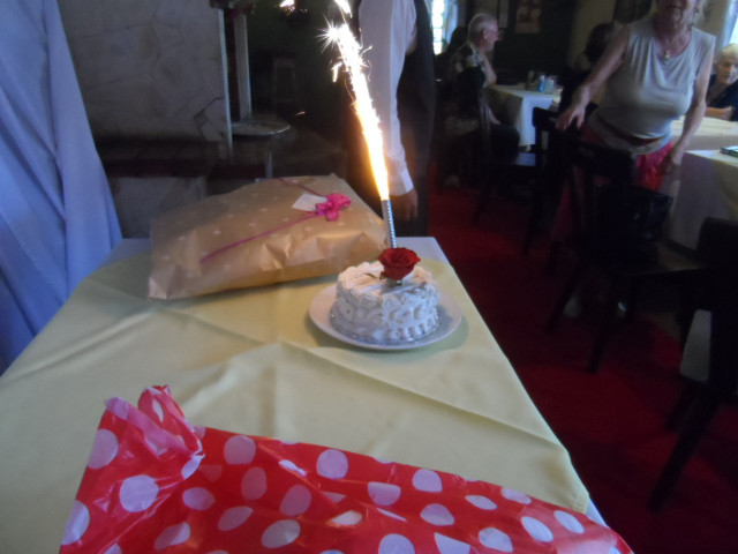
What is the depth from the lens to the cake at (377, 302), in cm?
95.0
